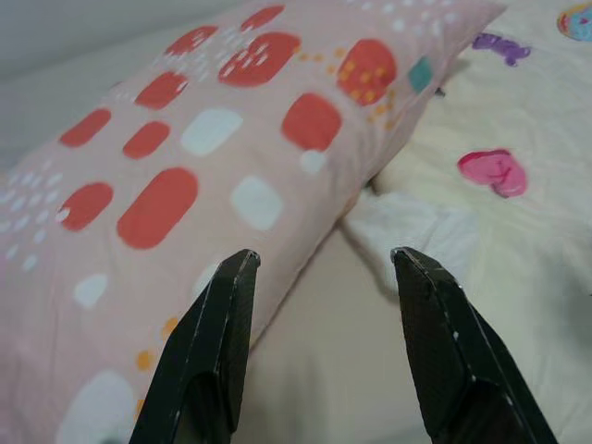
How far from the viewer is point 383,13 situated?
1.279 ft

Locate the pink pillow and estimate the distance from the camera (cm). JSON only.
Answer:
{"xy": [214, 177], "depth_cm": 31.0}

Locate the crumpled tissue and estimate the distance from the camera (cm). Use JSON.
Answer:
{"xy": [412, 232], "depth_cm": 36.7}

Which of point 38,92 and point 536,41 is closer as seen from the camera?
point 536,41

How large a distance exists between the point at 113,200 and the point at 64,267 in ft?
0.210

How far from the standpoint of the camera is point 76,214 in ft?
1.022

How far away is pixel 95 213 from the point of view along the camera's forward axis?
308mm

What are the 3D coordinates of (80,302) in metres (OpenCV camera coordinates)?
(-0.160, 0.057, 0.274)

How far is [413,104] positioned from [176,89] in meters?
0.246

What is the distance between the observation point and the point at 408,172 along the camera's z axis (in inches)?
16.49

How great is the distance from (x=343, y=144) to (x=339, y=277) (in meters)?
0.140

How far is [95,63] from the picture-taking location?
2.702 feet

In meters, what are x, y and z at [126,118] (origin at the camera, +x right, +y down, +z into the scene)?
(-0.172, -0.105, 0.371)

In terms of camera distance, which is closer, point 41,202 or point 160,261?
point 160,261

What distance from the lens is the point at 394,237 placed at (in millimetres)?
370

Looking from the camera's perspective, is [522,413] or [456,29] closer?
[522,413]

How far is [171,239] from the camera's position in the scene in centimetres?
29.0

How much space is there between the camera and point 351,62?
364 millimetres

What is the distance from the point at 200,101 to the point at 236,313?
319mm
